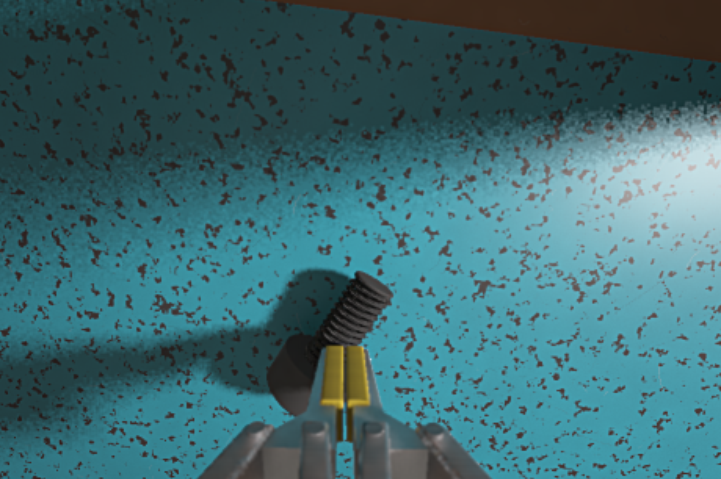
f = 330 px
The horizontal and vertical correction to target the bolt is 4 millimeters to the left and 9 millimeters up.
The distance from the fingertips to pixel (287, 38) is 135 millimeters.
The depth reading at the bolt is 140 millimeters.
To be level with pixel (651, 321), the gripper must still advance 33 millimeters.
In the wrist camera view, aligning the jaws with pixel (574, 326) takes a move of 113 millimeters to the right and 2 millimeters up.
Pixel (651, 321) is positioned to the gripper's right.
